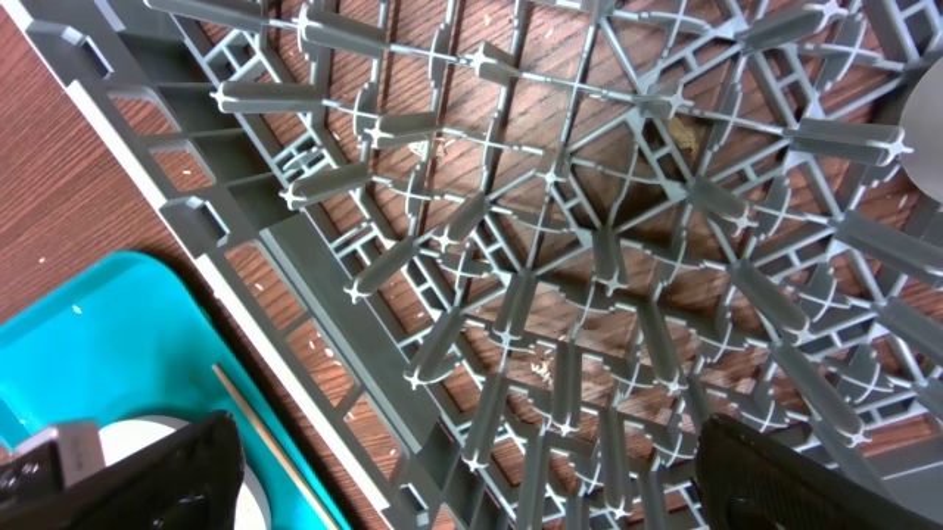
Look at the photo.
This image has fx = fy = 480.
Prompt: How far is the chopstick from the end of the gripper fingers?
A. 0.10 m
B. 0.23 m
C. 0.35 m
D. 0.15 m
Response: C

